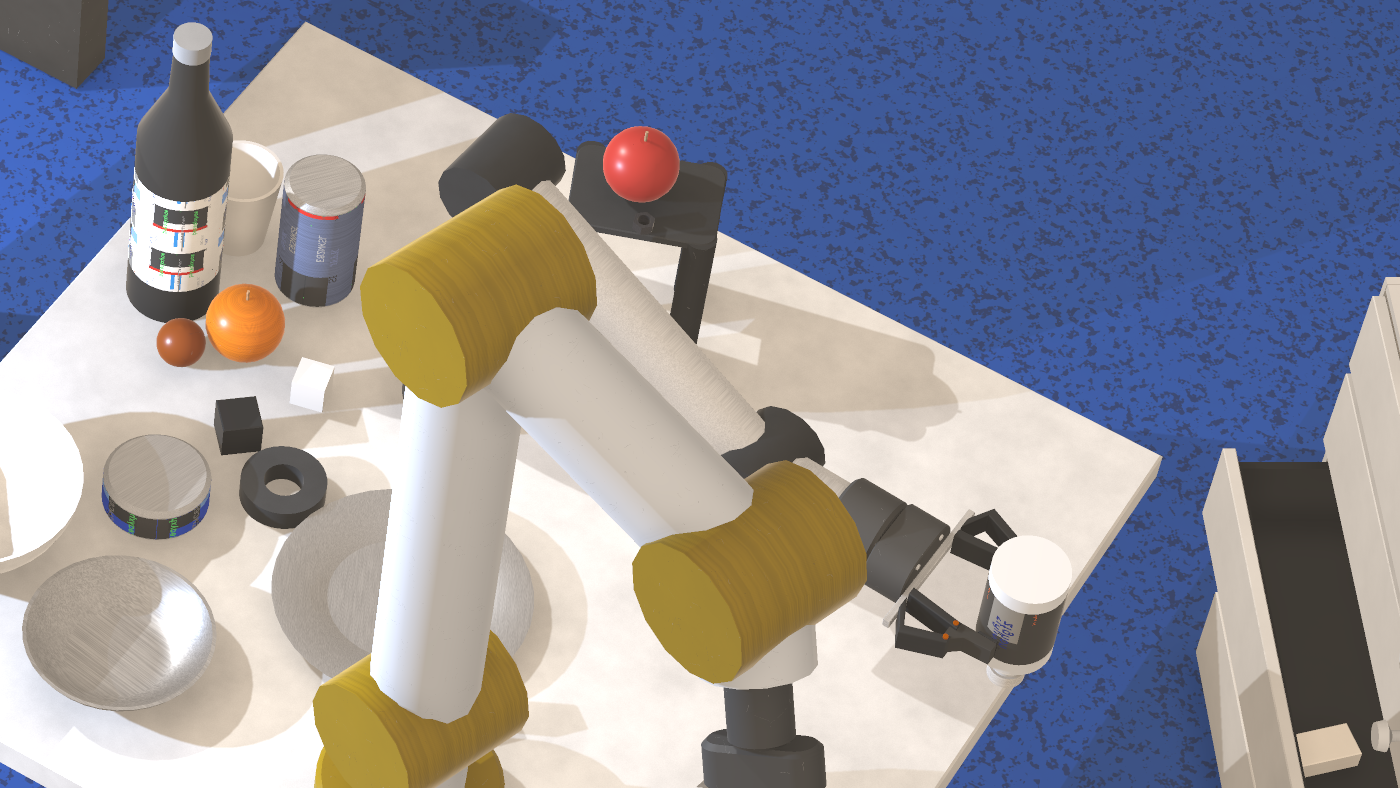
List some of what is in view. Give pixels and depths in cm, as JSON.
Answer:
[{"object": "cup", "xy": [250, 196], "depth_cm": 448.1}]

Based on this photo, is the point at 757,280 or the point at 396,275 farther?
the point at 757,280

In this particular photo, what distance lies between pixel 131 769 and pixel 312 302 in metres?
0.486

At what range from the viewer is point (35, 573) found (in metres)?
4.237

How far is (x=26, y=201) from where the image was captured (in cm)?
533.4

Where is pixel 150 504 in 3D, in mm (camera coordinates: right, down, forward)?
(-430, 87, 4250)

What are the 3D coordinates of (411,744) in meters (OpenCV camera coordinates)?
(-0.212, 0.257, 3.980)

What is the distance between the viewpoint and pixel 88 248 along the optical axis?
17.406 feet

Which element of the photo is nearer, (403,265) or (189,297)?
(403,265)

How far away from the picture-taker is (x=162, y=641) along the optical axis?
165.57 inches

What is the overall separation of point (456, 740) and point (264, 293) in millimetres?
529

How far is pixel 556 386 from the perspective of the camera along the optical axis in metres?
3.655

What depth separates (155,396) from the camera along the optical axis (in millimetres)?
4365

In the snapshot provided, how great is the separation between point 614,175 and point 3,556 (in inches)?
22.50

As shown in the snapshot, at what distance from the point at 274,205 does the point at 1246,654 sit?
99.4 cm

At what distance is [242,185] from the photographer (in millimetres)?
4475

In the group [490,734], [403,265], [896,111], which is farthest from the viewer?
[896,111]

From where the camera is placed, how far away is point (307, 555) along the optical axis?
4.268 m
